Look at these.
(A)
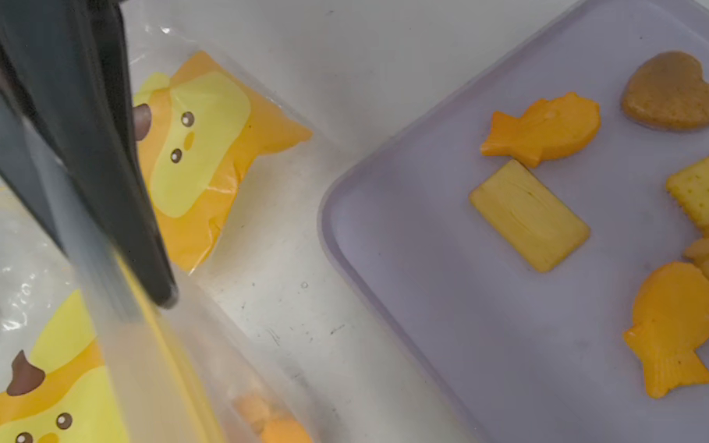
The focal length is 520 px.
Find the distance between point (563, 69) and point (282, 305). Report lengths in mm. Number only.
235
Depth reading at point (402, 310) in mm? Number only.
294
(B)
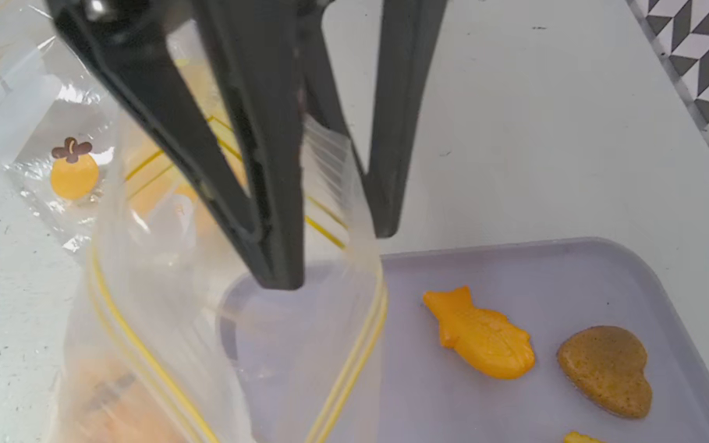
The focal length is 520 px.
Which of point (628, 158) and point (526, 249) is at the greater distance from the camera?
point (628, 158)
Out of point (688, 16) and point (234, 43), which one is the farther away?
point (688, 16)
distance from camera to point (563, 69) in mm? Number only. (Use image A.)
389
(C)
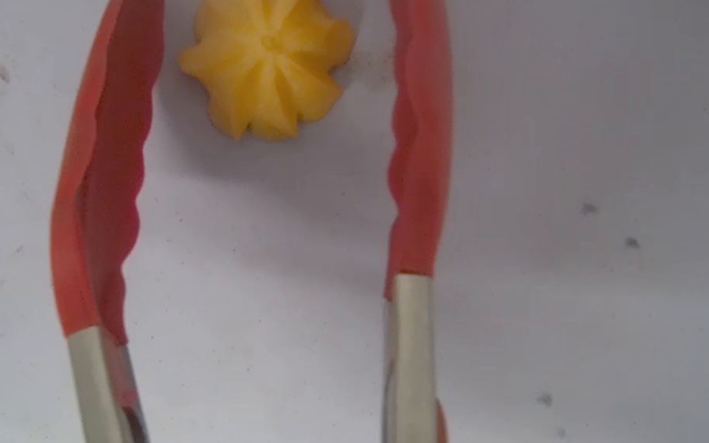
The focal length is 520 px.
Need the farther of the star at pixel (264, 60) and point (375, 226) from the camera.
point (375, 226)
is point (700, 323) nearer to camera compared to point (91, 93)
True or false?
False
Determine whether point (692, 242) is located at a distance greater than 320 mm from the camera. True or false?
False
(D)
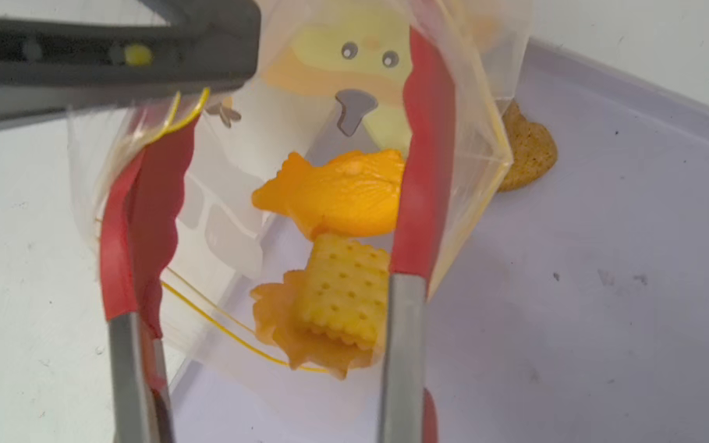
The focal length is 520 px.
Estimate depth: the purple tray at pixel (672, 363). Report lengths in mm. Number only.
264
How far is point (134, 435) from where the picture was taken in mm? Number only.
81
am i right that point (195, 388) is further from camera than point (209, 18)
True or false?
True
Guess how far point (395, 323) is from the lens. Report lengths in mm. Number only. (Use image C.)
90
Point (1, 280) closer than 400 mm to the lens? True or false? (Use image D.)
True
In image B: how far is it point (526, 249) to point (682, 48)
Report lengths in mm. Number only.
280
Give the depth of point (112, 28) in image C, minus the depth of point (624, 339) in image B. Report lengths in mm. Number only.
-247
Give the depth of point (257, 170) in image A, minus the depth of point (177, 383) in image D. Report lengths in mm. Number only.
97
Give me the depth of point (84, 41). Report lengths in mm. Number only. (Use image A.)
82
